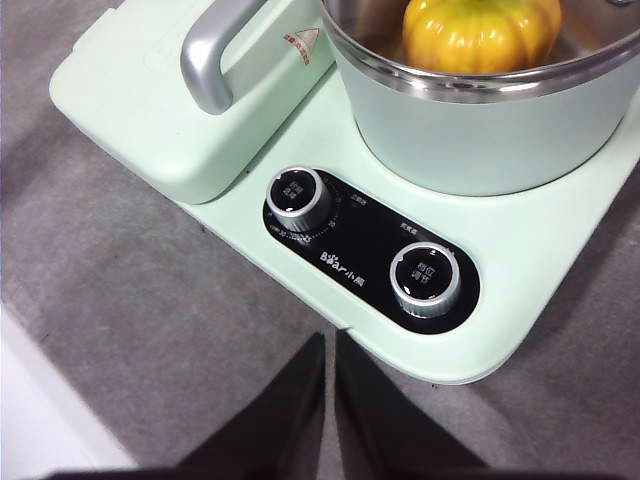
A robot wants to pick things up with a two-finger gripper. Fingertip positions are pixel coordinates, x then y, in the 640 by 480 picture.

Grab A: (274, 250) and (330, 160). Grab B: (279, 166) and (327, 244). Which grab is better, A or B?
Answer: B

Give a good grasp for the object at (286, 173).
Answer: [[262, 230], [343, 180]]

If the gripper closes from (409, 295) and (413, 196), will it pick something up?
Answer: No

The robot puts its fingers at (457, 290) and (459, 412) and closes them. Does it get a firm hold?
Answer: No

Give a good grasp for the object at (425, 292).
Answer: [[372, 290], [481, 276]]

